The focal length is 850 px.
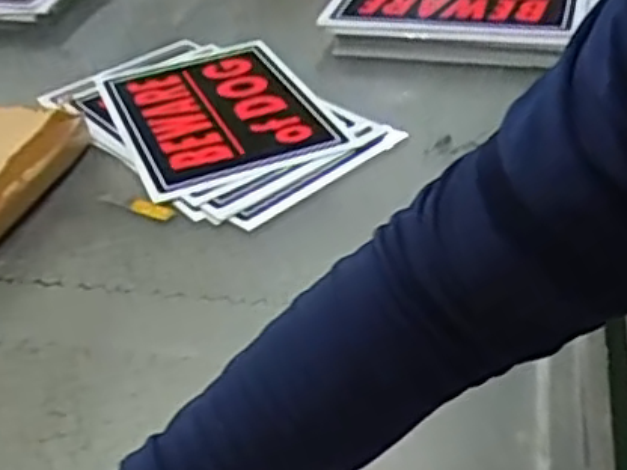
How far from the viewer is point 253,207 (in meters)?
0.901

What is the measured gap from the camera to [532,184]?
33.5 cm

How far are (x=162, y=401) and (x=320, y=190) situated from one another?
1.080ft

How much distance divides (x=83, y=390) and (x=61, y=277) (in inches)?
6.54

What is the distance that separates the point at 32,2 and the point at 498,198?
1.239m

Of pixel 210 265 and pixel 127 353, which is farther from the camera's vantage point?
pixel 210 265

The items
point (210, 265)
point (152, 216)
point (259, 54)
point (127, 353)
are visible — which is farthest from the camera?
point (259, 54)

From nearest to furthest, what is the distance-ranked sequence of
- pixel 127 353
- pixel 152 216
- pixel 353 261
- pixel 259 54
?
1. pixel 353 261
2. pixel 127 353
3. pixel 152 216
4. pixel 259 54

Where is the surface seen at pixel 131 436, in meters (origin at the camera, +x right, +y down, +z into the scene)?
(-0.143, 0.158, 0.662)

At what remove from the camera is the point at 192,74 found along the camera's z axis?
118.4 centimetres

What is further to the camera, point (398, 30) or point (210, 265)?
point (398, 30)

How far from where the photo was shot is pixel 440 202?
1.269ft

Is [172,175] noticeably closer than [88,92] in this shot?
Yes

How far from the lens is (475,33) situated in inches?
45.86

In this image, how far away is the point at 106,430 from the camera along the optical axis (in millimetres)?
665

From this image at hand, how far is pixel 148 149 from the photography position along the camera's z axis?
1.026 m

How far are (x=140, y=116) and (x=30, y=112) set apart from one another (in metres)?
0.141

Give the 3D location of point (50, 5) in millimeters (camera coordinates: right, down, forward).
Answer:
(-441, -385, 1410)

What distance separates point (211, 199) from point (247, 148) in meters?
0.146

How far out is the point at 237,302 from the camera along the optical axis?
30.70 inches

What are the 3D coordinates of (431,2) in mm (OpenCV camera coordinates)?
(169, -333, 1225)

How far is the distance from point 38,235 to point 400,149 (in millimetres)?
412

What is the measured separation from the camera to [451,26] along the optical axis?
1178mm
